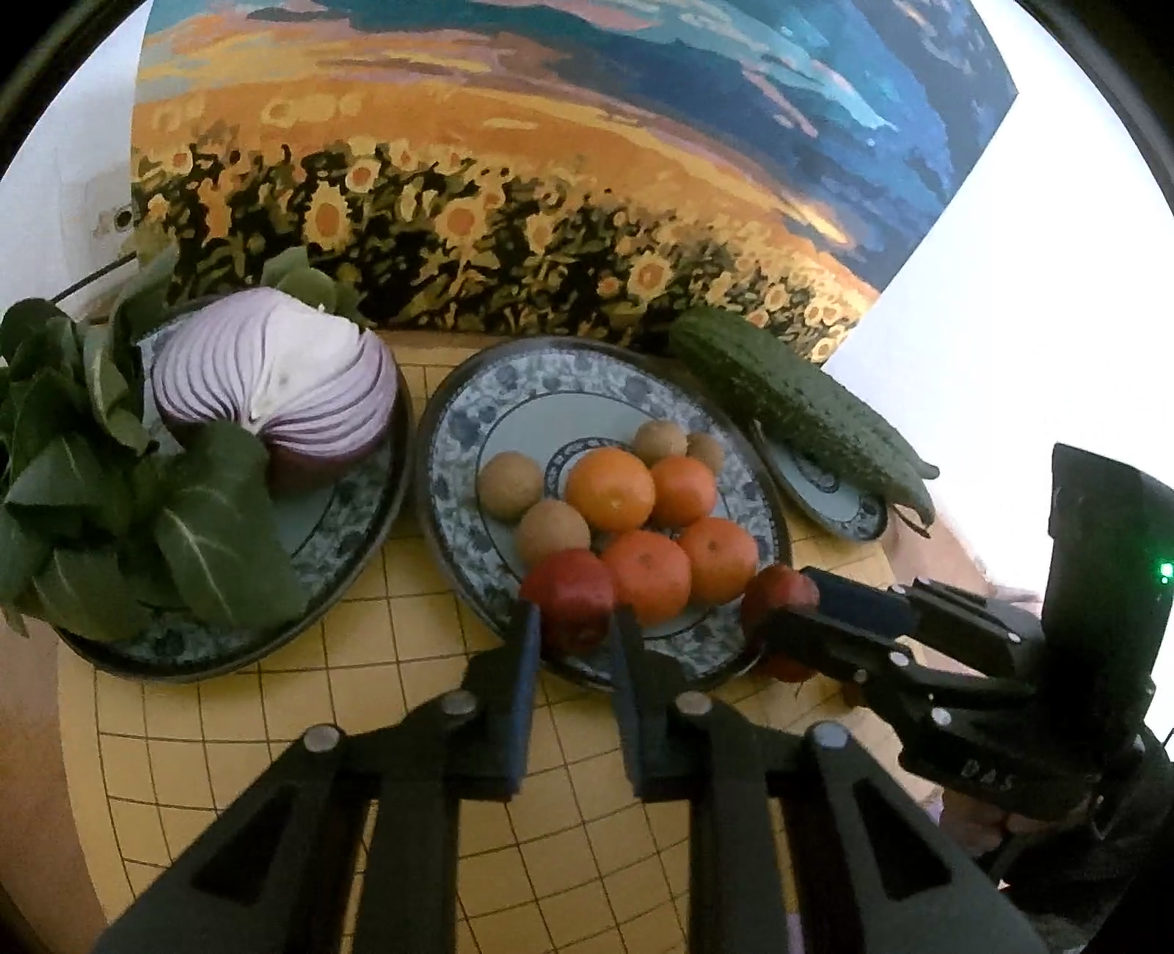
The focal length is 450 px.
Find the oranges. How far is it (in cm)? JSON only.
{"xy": [646, 547], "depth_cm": 15.0}
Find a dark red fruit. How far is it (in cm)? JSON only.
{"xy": [569, 599], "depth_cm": 12.5}
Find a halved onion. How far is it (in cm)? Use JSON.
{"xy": [279, 390], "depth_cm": 10.9}
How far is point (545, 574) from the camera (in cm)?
13.0
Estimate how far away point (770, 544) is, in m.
0.203
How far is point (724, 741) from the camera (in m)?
0.063
